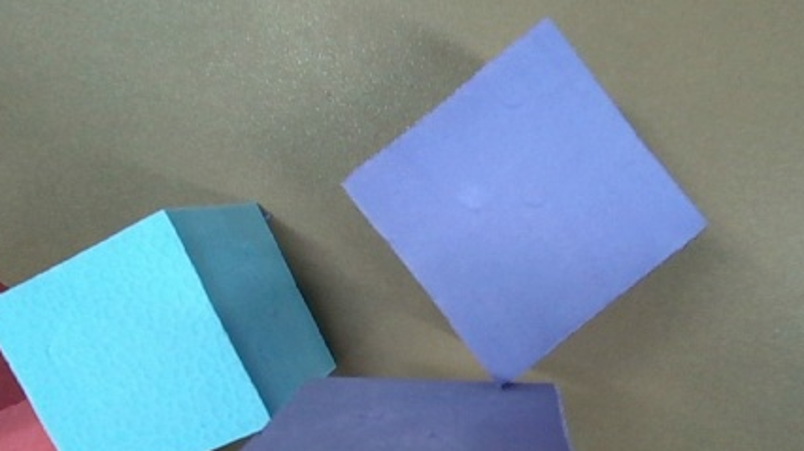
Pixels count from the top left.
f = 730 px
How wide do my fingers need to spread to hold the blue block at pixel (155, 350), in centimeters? 7.9 centimeters
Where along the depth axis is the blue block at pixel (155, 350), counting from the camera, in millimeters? 184 millimeters
